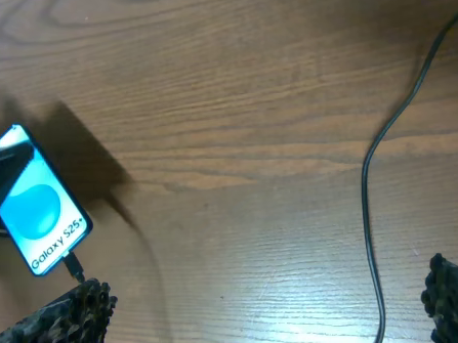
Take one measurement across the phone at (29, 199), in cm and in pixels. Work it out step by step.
Real size ≈ 7.5 cm
Opposite edges: (1, 219), (60, 178)
Apparent size = √((60 − 1)² + (219 − 178)²) = 72 px
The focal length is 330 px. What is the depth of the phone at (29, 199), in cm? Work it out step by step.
Depth = focal length × real size ÷ apparent size = 330 × 7.5 ÷ 72 = 34.4 cm
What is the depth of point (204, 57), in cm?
34.9
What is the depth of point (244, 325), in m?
0.33
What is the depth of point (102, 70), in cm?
38.9
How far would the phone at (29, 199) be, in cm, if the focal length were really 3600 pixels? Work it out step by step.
Depth = focal length × real size ÷ apparent size = 3600 × 7.5 ÷ 72 = 375.0 cm
